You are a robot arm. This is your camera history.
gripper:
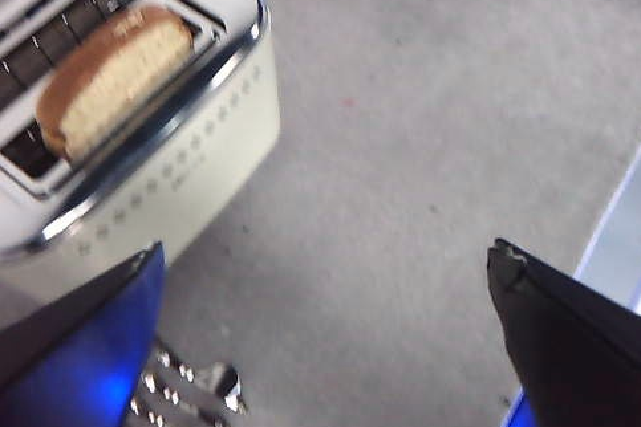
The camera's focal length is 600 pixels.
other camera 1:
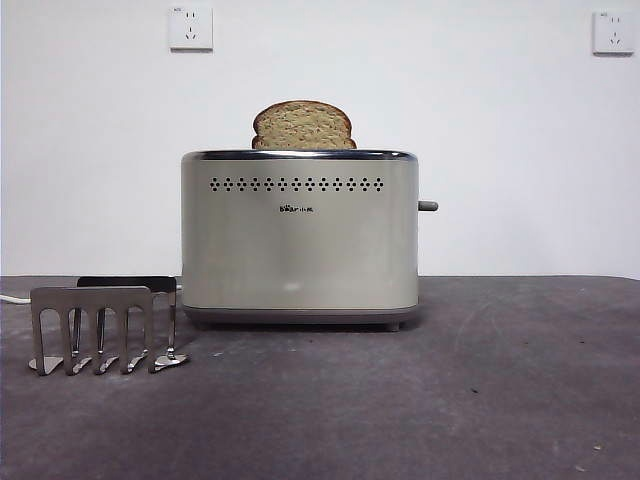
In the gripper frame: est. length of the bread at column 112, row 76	4.0 inches
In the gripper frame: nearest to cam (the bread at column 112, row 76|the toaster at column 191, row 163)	the bread
